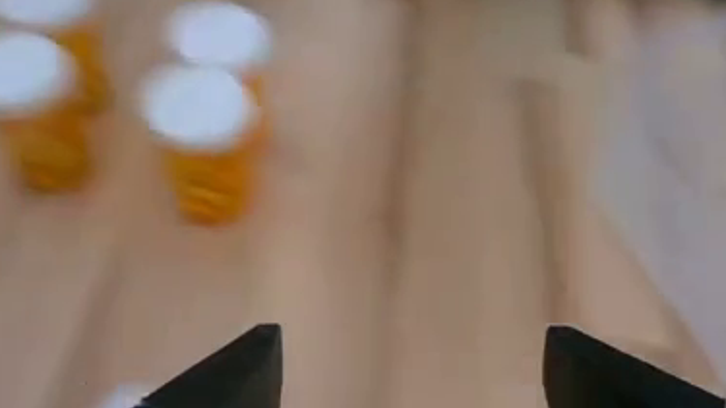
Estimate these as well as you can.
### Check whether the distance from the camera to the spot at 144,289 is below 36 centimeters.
Yes.

